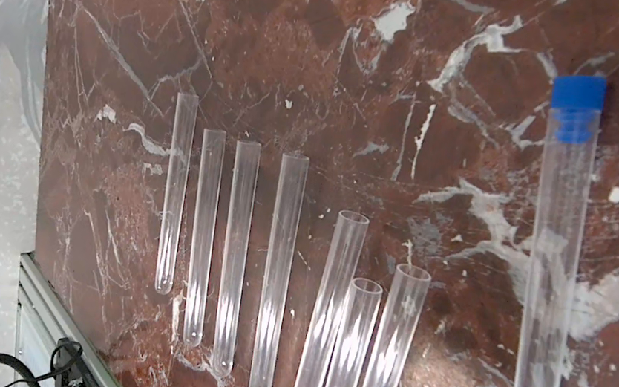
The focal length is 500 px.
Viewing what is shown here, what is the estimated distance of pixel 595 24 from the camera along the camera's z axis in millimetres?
181

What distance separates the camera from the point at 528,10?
197mm

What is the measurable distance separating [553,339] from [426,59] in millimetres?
117

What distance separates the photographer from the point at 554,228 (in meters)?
0.19

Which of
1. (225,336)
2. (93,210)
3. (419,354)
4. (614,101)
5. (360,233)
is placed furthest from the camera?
(93,210)

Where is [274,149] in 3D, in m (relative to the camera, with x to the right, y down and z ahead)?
(-0.022, -0.024, 0.302)

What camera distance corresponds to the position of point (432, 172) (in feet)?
0.74

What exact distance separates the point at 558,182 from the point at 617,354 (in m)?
0.06

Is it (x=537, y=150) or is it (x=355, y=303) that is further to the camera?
(x=355, y=303)

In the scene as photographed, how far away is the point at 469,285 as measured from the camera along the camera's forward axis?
21.5cm

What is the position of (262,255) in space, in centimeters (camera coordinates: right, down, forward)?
(-3.0, 3.6, 31.1)

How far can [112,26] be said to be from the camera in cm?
46.7

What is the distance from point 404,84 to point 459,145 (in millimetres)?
39

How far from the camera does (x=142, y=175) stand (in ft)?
1.41

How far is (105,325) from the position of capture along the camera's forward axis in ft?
1.64

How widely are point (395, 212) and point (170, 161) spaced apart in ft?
0.67

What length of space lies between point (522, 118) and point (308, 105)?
117 millimetres

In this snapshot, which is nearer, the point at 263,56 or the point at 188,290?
the point at 263,56

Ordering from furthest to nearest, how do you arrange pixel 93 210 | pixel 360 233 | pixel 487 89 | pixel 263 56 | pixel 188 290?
pixel 93 210
pixel 188 290
pixel 263 56
pixel 360 233
pixel 487 89

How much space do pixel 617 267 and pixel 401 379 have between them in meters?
0.10

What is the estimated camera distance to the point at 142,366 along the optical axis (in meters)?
0.44

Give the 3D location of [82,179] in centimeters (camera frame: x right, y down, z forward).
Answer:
(-25.1, -1.4, 53.4)

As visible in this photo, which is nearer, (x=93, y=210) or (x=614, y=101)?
(x=614, y=101)
